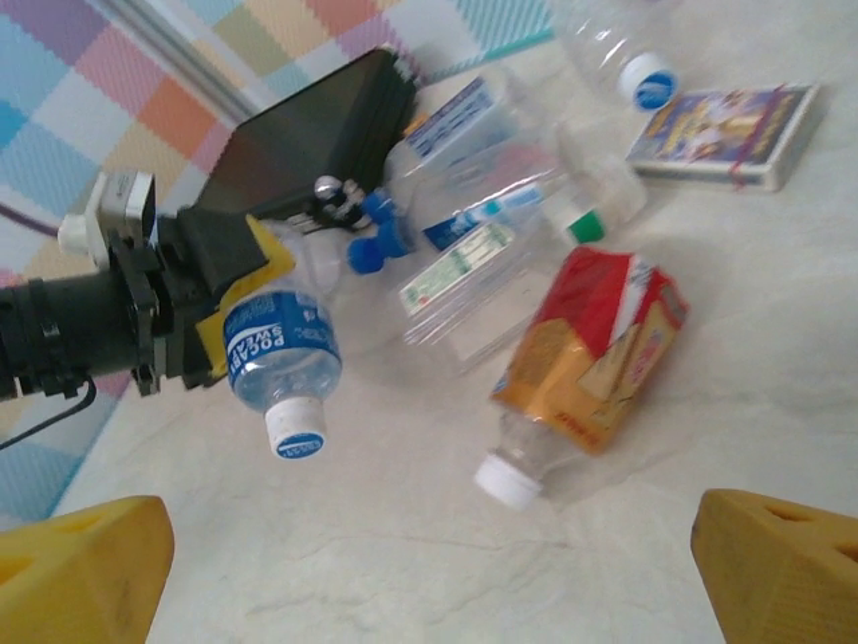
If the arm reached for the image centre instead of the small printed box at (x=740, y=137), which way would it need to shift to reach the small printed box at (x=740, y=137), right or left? right
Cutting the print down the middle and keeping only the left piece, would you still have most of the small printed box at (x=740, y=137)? no
